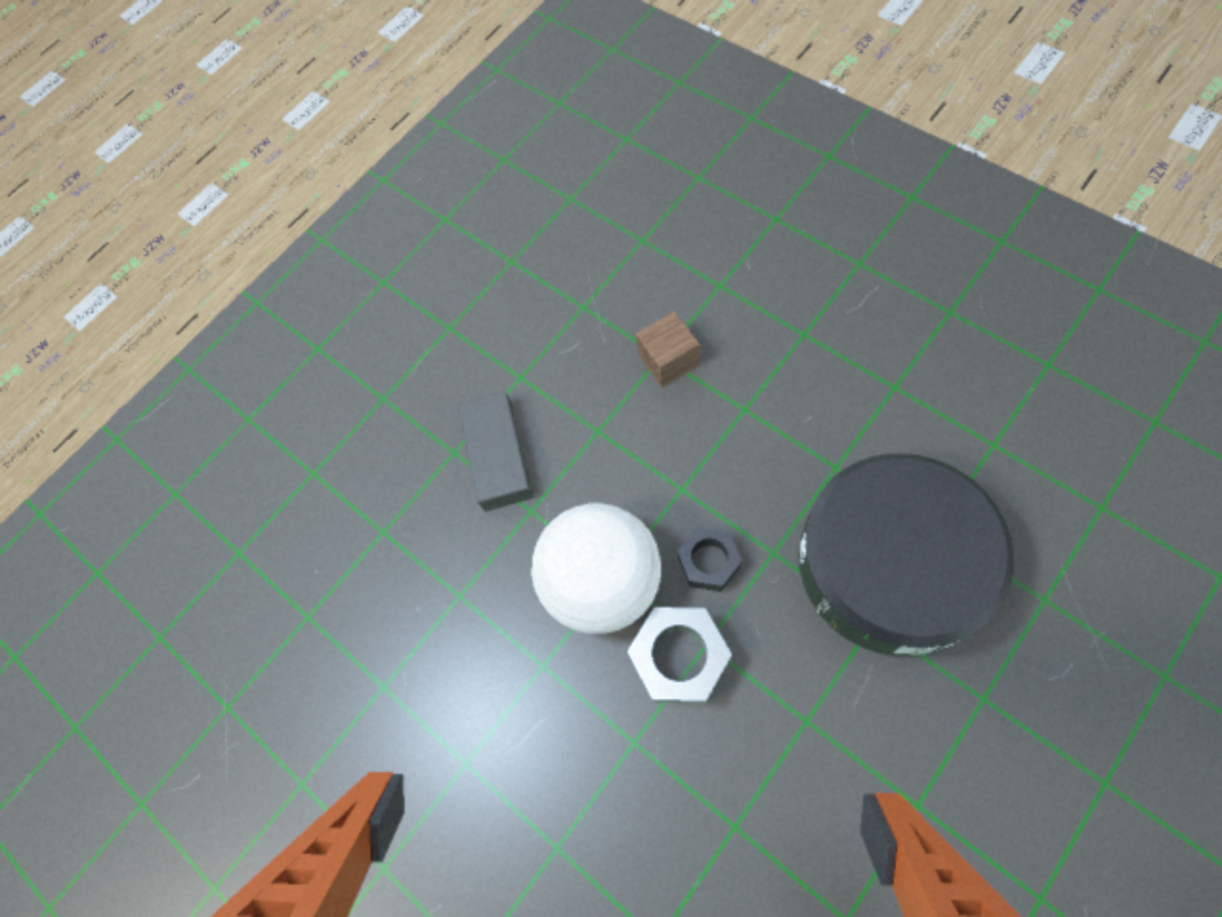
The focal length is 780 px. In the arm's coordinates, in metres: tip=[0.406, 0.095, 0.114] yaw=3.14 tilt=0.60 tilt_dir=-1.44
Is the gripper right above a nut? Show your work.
Nut: at (673, 625)
Spot straight below the gripper: (669, 786)
Offset right in the picture: about 0.002 m
Offset up in the picture: about 0.066 m
Picture right, in the arm's axes = (cos(yaw), sin(yaw)) = (cos(3.14), sin(3.14)) = (-1.000, 0.002)
Picture up, in the arm's axes = (-sin(yaw), cos(yaw)) = (-0.002, -1.000)
Move = offset right * picture right + offset up * picture up = 0.002 * (-1.000, 0.002) + 0.066 * (-0.002, -1.000) = (-0.002, -0.066) m
Goal = tip + move = (0.406, 0.095) + (-0.002, -0.066) = (0.404, 0.029) m
Length of the move = sqrt((-0.002)^2 + (-0.066)^2) = 0.066 m
Lined up (within 0.02 m)? 0.066 >= 0.02, so no
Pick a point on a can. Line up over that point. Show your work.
Can: at (905, 554)
Spot straight below the gripper: (669, 786)
Offset right in the picture: about 0.099 m
Offset up in the picture: about 0.094 m
Picture right, in the arm's axes = (cos(yaw), sin(yaw)) = (cos(3.14), sin(3.14)) = (-1.000, 0.002)
Picture up, in the arm's axes = (-sin(yaw), cos(yaw)) = (-0.002, -1.000)
Move = offset right * picture right + offset up * picture up = 0.099 * (-1.000, 0.002) + 0.094 * (-0.002, -1.000) = (-0.099, -0.094) m
Goal = tip + move = (0.406, 0.095) + (-0.099, -0.094) = (0.307, 0.001) m
Length of the move = sqrt((-0.099)^2 + (-0.094)^2) = 0.137 m
Lined up before the move (within 0.02 m)? 0.137 >= 0.02, so no
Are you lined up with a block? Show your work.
Block: at (495, 451)
Spot straight below the gripper: (669, 786)
Offset right in the picture: about -0.086 m
Offset up in the picture: about 0.150 m
Picture right, in the arm's axes = (cos(yaw), sin(yaw)) = (cos(3.14), sin(3.14)) = (-1.000, 0.002)
Picture up, in the arm's axes = (-sin(yaw), cos(yaw)) = (-0.002, -1.000)
Move = offset right * picture right + offset up * picture up = -0.086 * (-1.000, 0.002) + 0.150 * (-0.002, -1.000) = (0.086, -0.150) m
Goal = tip + move = (0.406, 0.095) + (0.086, -0.150) = (0.492, -0.055) m
Length of the move = sqrt(0.086^2 + (-0.150)^2) = 0.173 m
Lined up (within 0.02 m)? 0.173 >= 0.02, so no
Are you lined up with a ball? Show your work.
Ball: at (596, 568)
Spot straight below the gripper: (669, 786)
Offset right in the picture: about -0.028 m
Offset up in the picture: about 0.082 m
Picture right, in the arm's axes = (cos(yaw), sin(yaw)) = (cos(3.14), sin(3.14)) = (-1.000, 0.002)
Picture up, in the arm's axes = (-sin(yaw), cos(yaw)) = (-0.002, -1.000)
Move = offset right * picture right + offset up * picture up = -0.028 * (-1.000, 0.002) + 0.082 * (-0.002, -1.000) = (0.028, -0.082) m
Goal = tip + move = (0.406, 0.095) + (0.028, -0.082) = (0.434, 0.013) m
Length of the move = sqrt(0.028^2 + (-0.082)^2) = 0.087 m
Lined up (within 0.02 m)? 0.087 >= 0.02, so no
